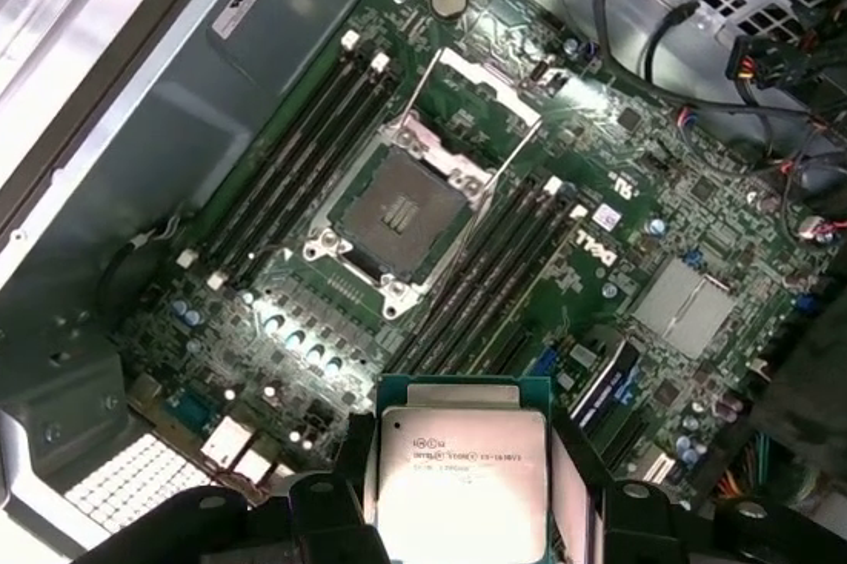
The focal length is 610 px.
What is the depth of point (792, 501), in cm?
27.9
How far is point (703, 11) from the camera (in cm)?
35.9
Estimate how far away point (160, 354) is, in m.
0.340
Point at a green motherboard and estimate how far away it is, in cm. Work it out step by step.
Pixel: (454, 203)
Edge pixels: (251, 147), (690, 471)
Size in pixels = √((690 - 251)² + (471 - 147)²) = 546 px
Physical size ≈ 30.7 cm
Distance = focal length × physical size / size in pixels = 610 × 30.7 / 546 = 34.3 cm
